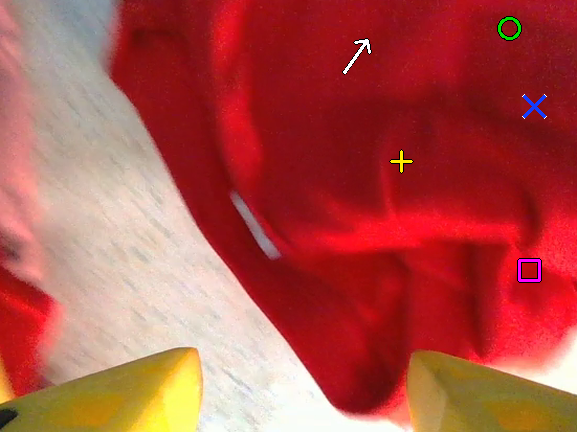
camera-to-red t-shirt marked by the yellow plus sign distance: 13 cm
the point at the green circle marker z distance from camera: 14 cm
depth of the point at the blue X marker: 13 cm
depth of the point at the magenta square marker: 14 cm
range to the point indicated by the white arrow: 14 cm
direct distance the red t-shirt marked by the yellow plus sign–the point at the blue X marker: 5 cm
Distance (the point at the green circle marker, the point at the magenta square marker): 8 cm
